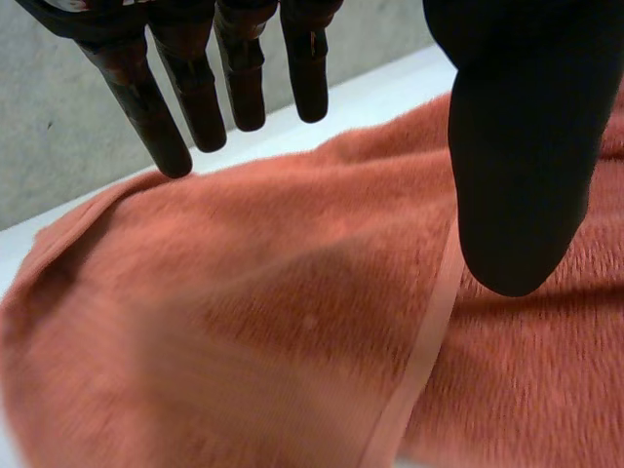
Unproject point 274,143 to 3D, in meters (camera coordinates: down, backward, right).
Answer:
(-0.115, -0.469, -0.047)

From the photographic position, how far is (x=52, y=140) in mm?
510

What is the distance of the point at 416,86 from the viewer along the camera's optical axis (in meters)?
0.516

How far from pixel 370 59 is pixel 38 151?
0.599 metres

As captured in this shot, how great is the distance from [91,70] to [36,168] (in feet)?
0.494

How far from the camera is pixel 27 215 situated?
1.701 ft

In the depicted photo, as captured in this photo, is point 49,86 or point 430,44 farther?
point 430,44

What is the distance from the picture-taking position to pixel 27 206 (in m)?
0.515

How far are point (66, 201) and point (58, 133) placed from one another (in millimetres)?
94

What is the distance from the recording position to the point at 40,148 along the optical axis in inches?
19.88

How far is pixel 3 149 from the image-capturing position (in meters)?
0.484

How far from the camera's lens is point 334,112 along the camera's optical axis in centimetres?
52.1

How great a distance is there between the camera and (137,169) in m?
0.582

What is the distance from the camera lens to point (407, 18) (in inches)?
30.99

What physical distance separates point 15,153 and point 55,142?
0.155 feet

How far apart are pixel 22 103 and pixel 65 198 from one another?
0.423 feet

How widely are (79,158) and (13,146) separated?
2.91 inches

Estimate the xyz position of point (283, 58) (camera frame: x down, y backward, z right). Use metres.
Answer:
(-0.311, -0.661, -0.051)

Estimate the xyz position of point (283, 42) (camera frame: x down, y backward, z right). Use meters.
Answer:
(-0.334, -0.652, -0.051)
